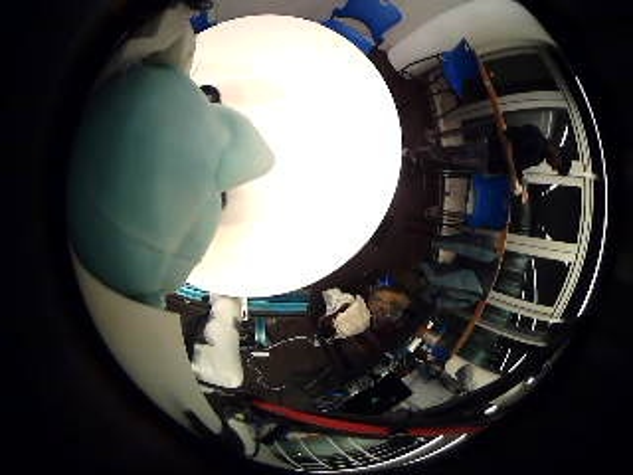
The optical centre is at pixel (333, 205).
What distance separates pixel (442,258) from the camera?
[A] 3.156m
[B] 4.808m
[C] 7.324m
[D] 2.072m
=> [D]
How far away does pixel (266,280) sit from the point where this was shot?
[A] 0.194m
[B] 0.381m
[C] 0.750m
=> [B]
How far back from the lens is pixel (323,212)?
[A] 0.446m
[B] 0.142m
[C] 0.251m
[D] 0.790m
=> [A]
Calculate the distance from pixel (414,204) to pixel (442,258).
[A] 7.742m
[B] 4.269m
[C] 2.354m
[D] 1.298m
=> [D]
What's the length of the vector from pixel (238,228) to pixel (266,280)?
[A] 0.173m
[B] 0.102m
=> [A]
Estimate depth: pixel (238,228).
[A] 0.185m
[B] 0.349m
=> [B]
